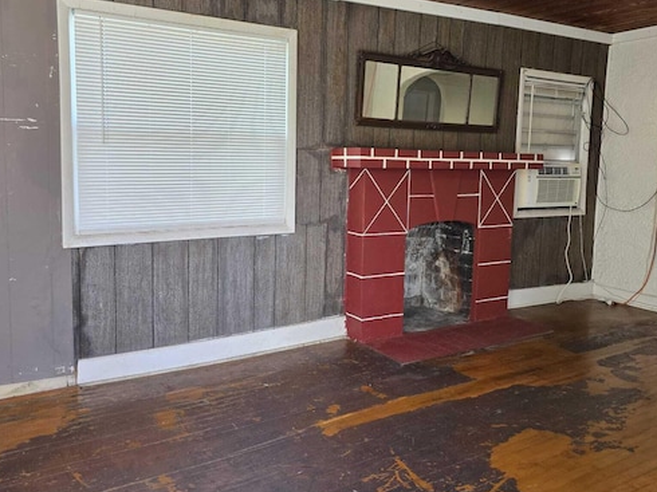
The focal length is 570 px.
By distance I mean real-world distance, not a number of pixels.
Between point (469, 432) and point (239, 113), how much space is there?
243 cm

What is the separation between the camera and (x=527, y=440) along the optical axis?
9.34 feet

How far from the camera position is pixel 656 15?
15.5 feet

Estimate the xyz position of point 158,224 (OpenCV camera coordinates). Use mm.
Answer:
(-1064, -137, 3644)

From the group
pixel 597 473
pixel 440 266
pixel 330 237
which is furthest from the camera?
pixel 440 266

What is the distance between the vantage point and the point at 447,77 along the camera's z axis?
4595 millimetres

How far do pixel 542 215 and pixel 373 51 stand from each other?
236cm

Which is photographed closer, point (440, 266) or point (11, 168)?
point (11, 168)

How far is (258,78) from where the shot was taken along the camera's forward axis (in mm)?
3849

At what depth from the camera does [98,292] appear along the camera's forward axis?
3503 millimetres

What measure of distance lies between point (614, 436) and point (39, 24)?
3726 millimetres

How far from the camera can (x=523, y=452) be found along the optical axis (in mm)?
2729

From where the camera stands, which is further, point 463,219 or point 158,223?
point 463,219

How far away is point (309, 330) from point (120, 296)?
1368mm

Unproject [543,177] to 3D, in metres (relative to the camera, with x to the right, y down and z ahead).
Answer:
(2.01, -0.64, 5.26)

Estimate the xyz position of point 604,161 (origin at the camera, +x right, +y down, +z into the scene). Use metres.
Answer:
(2.78, -0.85, 5.65)

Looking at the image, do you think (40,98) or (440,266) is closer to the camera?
(40,98)

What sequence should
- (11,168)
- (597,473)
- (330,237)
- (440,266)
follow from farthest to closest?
(440,266) > (330,237) > (11,168) > (597,473)

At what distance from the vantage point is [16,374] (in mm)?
3332

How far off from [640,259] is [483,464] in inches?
145

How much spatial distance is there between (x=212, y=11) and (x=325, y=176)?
1350mm

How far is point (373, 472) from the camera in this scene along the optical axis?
2.55 metres

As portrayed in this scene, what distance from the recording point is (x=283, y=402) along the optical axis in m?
3.26
